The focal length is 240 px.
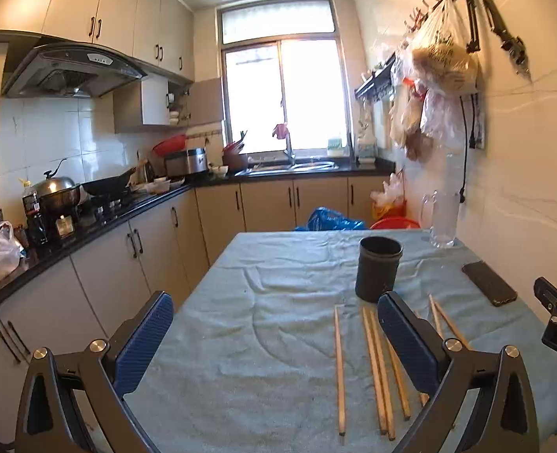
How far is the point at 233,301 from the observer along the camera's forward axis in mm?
447

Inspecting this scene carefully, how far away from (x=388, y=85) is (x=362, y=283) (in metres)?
1.479

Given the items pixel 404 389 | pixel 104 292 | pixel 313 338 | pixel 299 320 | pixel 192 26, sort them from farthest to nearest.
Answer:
pixel 192 26 → pixel 104 292 → pixel 299 320 → pixel 313 338 → pixel 404 389

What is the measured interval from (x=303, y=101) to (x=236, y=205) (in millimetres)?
1167

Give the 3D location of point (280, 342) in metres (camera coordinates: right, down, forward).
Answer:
(0.004, 0.178, 0.342)

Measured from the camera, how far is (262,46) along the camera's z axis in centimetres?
186.9

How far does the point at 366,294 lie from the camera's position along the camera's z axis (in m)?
0.413

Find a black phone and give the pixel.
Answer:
(489, 282)

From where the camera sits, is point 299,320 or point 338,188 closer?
point 299,320

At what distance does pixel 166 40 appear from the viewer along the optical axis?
1345 millimetres

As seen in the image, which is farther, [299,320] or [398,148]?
[398,148]

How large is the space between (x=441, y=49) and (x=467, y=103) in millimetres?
232

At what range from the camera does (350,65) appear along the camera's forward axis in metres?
1.756

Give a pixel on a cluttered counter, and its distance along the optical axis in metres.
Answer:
(94, 213), 0.949 metres

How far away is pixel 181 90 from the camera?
1952 millimetres

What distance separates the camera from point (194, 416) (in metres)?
0.211

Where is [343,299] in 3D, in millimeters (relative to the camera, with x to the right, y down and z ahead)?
(122, 138, 431)

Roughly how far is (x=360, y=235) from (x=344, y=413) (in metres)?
0.560

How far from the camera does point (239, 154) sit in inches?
76.91

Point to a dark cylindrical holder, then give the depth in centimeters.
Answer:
(379,268), 38.4 centimeters
